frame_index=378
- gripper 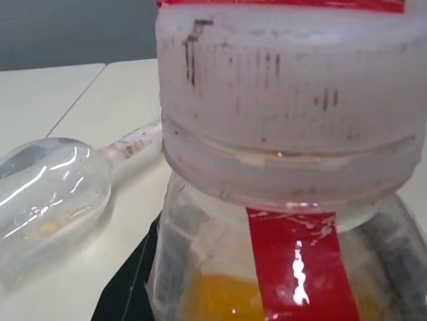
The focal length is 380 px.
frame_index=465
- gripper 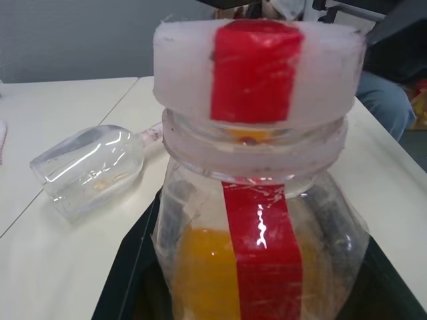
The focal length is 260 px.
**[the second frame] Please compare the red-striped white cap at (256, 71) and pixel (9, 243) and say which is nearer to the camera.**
the red-striped white cap at (256, 71)

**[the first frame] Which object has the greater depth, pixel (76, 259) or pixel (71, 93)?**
pixel (71, 93)

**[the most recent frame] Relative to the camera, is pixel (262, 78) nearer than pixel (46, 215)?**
yes

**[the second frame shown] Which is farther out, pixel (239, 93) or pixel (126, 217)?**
pixel (126, 217)

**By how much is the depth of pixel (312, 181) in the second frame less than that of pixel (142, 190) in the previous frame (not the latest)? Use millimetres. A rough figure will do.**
228 millimeters

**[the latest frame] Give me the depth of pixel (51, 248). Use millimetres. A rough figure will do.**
215 millimeters

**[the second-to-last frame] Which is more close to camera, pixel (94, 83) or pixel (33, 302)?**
pixel (33, 302)

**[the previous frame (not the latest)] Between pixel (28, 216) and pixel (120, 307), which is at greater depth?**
pixel (28, 216)

